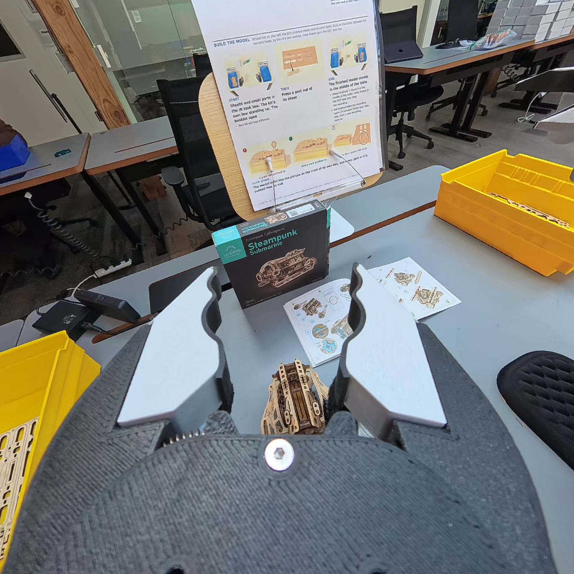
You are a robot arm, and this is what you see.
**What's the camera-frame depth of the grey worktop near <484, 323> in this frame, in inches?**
approx. 16.3 inches

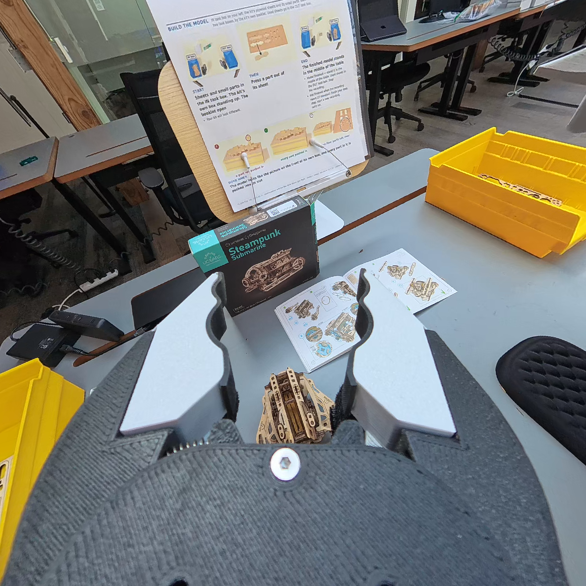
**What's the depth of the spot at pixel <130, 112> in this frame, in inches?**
approx. 128.0 inches

